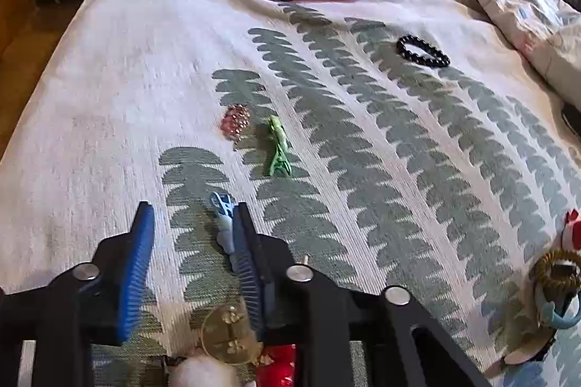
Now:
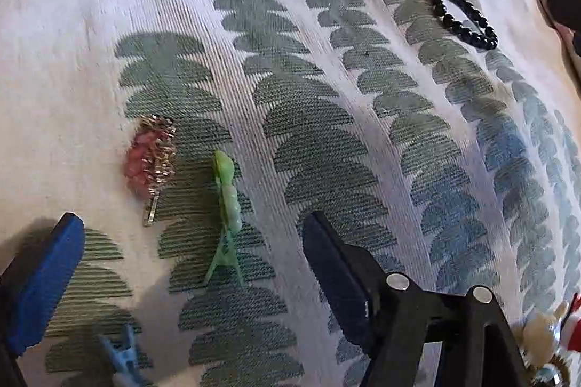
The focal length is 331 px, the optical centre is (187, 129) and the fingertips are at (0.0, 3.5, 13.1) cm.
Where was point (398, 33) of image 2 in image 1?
[373, 66]
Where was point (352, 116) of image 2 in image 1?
[343, 102]
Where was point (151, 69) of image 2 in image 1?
[231, 85]
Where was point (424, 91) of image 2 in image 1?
[391, 92]
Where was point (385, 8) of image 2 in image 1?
[365, 54]
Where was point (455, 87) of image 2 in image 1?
[414, 88]
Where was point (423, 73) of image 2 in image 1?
[390, 84]
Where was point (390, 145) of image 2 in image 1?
[368, 114]
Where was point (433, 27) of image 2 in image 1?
[397, 60]
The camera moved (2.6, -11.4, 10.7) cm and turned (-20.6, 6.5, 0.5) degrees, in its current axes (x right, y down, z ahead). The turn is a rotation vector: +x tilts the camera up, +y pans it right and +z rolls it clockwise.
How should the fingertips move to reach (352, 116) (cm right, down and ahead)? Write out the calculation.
Match in image 1: (343, 102)
Lens distortion: significant, but it mostly cancels in the depth
With the camera's turn undone = (343, 102) rotated by (20.6, -6.5, -0.5) degrees = (311, -24)
Parallax in y = -24 − 116 = -140 px
Pixels from centre = -24 − 129 = -153 px
Depth = (focal length × move down − pixels from centre × move ahead) / parallax = (331 × (-11.4) − (-153) × 10.7) / (-140) = (-3773.4 − (-1637.1)) / (-140) = -2136.3 / (-140) = 15.3 cm
Right of the camera ≈ 8.4 cm
Down from the camera ≈ -0.6 cm
From the fingertips = (right, down, depth) − fingertips = (8.4, -0.6, 15.3) − (0.0, 3.5, 13.1) = (8.4, -4.1, 2.2) cm
Would closing now pinch that exact spot? no
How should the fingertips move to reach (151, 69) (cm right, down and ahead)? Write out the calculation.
Match in image 1: (231, 85)
Lens distortion: small
With the camera's turn undone = (231, 85) rotated by (20.6, -6.5, -0.5) degrees = (195, -48)
Parallax in y = -48 − 69 = -117 px
Pixels from centre = -48 − 129 = -177 px
Depth = (focal length × move down − pixels from centre × move ahead) / parallax = (331 × (-11.4) − (-177) × 10.7) / (-117) = (-3773.4 − (-1893.9)) / (-117) = -1879.5 / (-117) = 16.1 cm
Right of the camera = (x − centre x) × depth / focal length = (151 − 187) × 16.1 / 331 = -1.8 cm
Down from the camera = (y − centre y) × depth / focal length = (69 − 129) × 16.1 / 331 = -2.9 cm
From the fingertips = (right, down, depth) − fingertips = (-1.8, -2.9, 16.1) − (0.0, 3.5, 13.1) = (-1.8, -6.4, 3.0) cm
Would closing now pinch that exact spot? no
